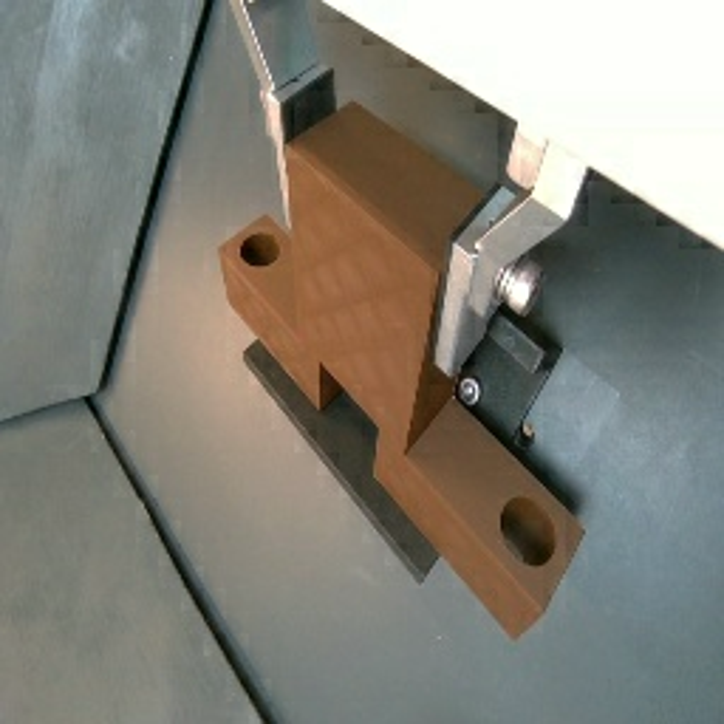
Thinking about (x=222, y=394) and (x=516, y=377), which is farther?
(x=222, y=394)

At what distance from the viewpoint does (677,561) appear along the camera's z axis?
0.164 m

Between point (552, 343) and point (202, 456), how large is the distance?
0.227 meters

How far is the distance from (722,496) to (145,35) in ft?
1.149

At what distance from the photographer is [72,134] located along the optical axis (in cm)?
29.2

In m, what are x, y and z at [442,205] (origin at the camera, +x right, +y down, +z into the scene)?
(0.025, -0.034, 0.126)

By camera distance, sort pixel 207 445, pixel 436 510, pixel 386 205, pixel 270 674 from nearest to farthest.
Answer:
pixel 386 205
pixel 436 510
pixel 270 674
pixel 207 445

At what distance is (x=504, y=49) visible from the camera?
7.1 cm

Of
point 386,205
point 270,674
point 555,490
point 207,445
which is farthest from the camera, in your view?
point 207,445

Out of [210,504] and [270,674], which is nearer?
[270,674]

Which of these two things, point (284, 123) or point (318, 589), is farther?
point (318, 589)

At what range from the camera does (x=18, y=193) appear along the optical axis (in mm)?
300

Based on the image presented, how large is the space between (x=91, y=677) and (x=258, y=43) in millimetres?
301

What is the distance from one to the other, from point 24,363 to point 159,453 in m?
0.123

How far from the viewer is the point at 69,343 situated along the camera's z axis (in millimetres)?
338

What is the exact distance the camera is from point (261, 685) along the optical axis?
0.277 metres

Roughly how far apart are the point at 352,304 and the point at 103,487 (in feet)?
0.919

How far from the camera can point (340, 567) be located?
0.798ft

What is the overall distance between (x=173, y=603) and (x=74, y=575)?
0.243ft

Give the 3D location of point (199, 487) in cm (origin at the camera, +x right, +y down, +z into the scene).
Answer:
(-10.6, 6.5, 30.3)

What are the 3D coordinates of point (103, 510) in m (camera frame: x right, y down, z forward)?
(-0.187, 0.083, 0.326)

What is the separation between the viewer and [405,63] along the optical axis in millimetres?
216

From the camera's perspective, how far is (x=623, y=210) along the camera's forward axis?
170 millimetres
